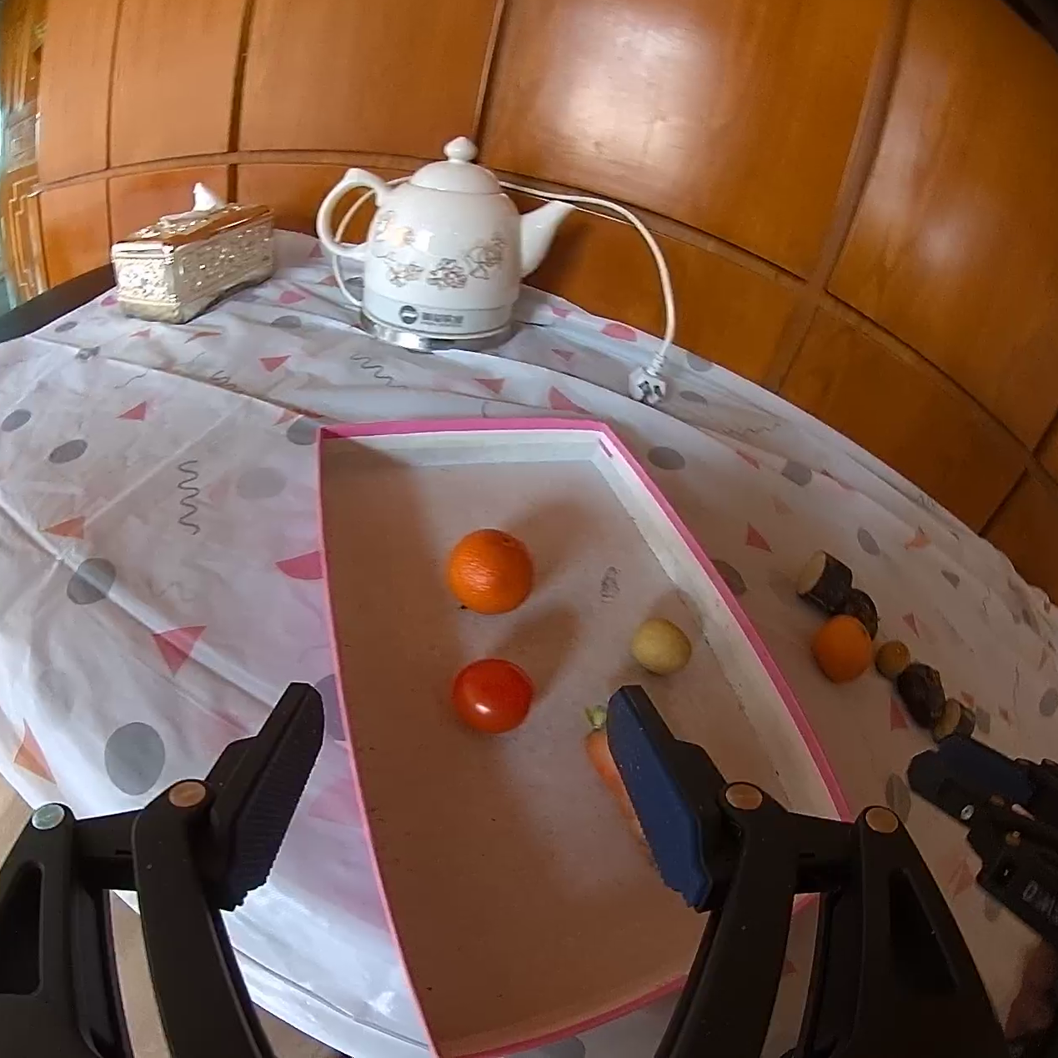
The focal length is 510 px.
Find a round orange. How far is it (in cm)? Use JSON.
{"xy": [490, 570], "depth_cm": 21.2}
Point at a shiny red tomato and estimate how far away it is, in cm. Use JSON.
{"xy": [494, 694], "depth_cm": 18.2}
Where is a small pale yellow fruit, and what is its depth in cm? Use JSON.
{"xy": [662, 644], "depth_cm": 21.3}
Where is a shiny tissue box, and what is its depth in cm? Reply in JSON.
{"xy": [194, 259], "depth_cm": 40.0}
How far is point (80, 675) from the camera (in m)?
0.176
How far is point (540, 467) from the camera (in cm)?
31.9
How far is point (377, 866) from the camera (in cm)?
12.8
